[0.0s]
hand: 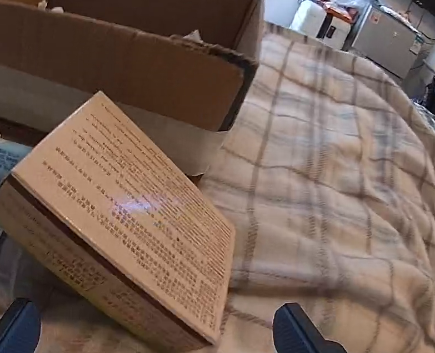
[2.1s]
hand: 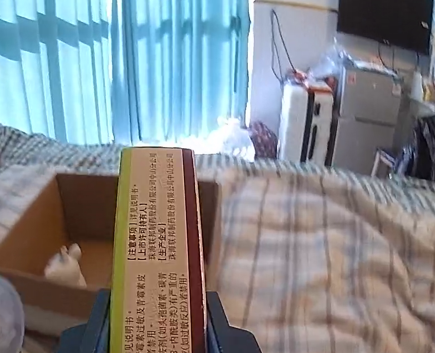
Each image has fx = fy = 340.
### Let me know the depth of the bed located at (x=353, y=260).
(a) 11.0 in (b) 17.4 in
b

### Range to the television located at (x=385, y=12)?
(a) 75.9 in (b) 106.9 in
a

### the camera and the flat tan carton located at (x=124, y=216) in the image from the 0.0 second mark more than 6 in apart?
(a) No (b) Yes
a

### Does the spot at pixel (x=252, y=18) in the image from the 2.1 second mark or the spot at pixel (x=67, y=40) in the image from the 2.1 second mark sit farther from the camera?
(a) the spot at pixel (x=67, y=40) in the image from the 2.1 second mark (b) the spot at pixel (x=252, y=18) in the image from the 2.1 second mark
b

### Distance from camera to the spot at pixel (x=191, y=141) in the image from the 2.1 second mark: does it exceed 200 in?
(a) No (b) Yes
a

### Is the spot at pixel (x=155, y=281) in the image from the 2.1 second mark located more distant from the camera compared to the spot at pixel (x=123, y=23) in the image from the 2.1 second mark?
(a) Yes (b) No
b

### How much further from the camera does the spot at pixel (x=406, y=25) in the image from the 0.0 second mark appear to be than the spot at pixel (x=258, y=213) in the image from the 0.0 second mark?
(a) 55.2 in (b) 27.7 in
a

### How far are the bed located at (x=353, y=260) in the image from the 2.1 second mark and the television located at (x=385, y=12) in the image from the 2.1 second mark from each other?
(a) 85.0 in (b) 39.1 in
a

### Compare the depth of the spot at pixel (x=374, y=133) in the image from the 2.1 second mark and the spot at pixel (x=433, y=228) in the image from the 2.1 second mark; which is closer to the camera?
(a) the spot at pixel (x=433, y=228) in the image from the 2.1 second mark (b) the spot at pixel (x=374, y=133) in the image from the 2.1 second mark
a

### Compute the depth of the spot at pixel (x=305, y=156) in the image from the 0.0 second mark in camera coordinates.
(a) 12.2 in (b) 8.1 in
a

